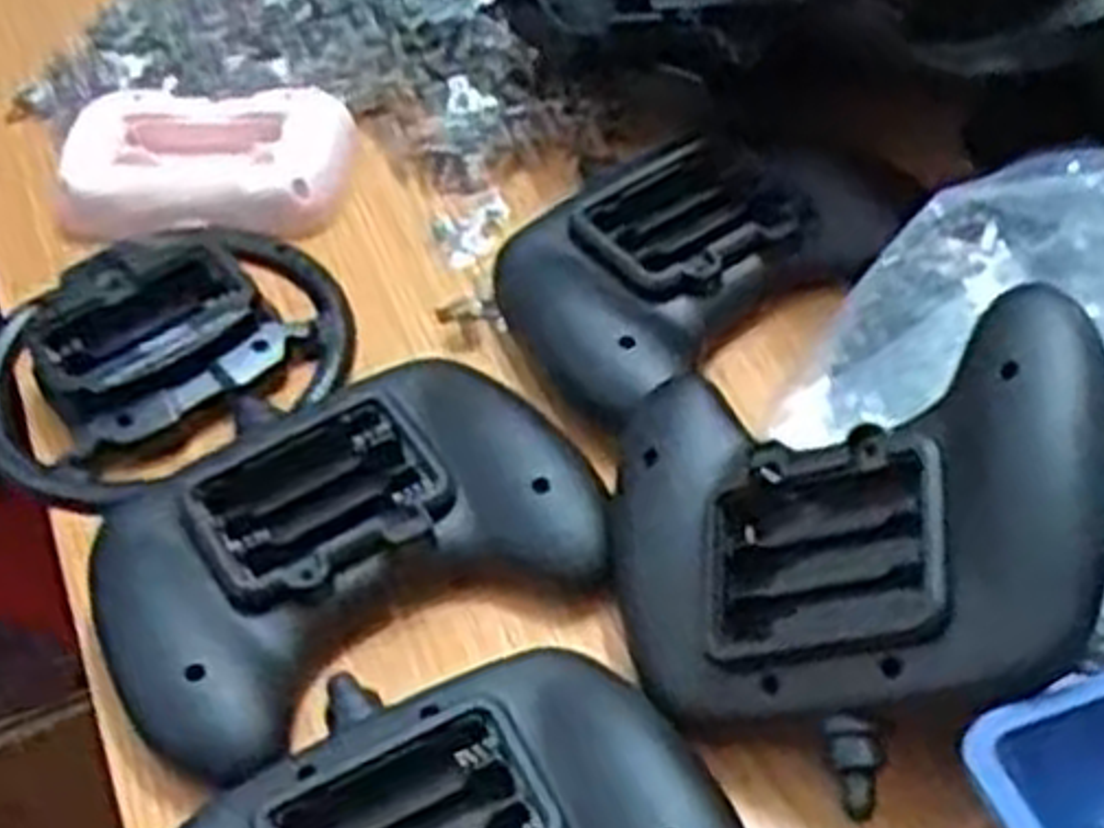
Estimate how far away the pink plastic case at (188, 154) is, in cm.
48.0
